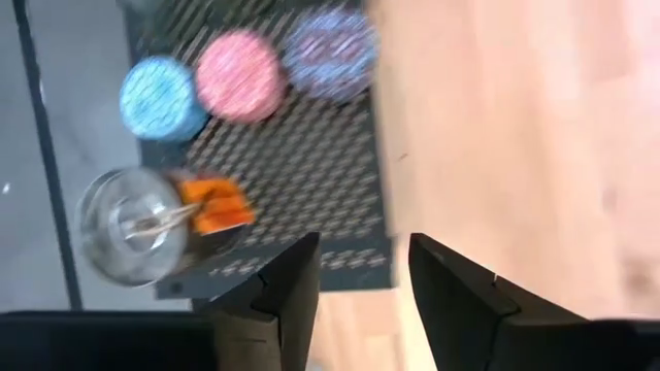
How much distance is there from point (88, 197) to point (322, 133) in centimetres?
16.3

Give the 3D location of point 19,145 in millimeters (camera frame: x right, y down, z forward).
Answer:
(-469, -65, 494)

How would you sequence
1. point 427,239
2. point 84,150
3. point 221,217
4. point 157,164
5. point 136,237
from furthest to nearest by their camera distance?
1. point 84,150
2. point 157,164
3. point 221,217
4. point 136,237
5. point 427,239

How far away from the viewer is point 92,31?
1.524ft

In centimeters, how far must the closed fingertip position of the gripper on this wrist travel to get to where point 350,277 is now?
15.9

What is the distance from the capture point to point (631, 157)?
340 millimetres

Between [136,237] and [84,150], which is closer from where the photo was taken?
[136,237]

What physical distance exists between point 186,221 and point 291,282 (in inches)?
6.07

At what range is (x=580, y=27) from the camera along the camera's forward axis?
34.7 cm

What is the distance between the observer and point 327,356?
410 millimetres

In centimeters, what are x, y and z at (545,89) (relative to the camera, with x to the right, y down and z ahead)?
(22.8, -10.7, 35.5)

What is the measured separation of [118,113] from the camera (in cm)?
45.7

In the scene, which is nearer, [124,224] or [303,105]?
[124,224]

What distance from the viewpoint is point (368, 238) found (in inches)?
10.14

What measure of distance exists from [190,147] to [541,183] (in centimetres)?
35.6

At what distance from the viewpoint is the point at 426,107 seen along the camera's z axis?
380 mm

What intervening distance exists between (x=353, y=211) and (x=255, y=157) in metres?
0.092

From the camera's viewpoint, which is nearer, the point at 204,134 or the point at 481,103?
the point at 204,134

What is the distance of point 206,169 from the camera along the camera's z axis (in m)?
0.283

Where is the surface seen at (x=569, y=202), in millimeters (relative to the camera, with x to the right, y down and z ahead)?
(253, 14, 353)

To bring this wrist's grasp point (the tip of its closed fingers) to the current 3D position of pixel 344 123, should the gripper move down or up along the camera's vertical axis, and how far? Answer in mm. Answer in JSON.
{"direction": "up", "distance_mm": 70}

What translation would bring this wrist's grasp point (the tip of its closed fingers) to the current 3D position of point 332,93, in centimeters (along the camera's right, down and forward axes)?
(-1.0, -8.5, 12.0)

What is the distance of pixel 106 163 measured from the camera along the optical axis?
46.3 centimetres

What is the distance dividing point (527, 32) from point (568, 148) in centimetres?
13.3

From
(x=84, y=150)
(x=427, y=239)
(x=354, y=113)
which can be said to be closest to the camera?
(x=427, y=239)

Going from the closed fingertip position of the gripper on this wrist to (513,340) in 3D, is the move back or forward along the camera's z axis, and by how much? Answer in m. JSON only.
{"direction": "back", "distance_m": 0.055}

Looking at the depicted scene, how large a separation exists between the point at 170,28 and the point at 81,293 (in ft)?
1.350
